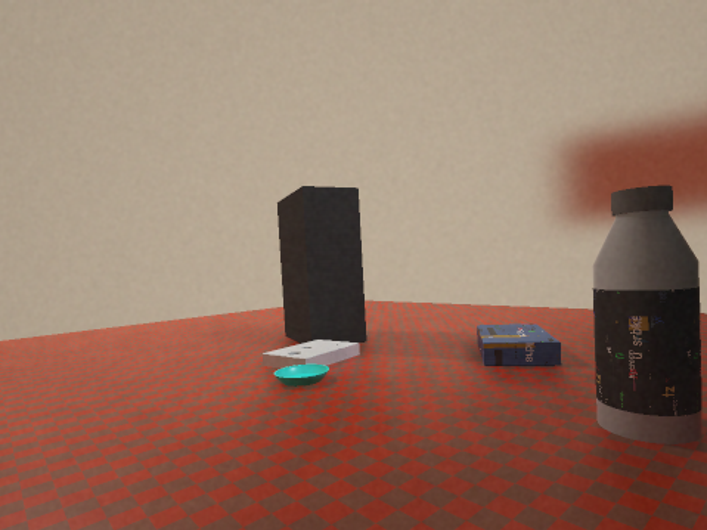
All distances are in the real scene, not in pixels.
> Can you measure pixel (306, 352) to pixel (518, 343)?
217 mm
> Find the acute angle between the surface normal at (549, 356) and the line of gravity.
90 deg
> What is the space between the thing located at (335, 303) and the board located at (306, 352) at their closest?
10 mm
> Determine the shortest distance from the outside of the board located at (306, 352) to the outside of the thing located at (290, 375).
7 mm
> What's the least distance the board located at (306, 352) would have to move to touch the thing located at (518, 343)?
136 mm
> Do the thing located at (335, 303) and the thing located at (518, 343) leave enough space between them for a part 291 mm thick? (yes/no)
No
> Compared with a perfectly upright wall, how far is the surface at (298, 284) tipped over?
0 deg
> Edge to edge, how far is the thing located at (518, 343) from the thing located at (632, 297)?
120 mm
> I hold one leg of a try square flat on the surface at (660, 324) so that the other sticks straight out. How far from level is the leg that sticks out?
0 deg
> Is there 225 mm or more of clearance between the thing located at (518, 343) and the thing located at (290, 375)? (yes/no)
No
